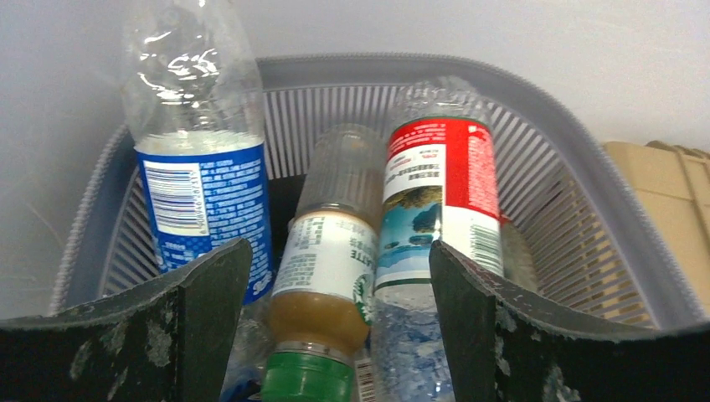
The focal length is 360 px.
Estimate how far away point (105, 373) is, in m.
0.06
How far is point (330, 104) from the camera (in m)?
0.23
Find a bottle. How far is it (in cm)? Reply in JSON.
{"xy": [321, 299], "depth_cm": 16.9}
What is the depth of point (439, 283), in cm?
13.3
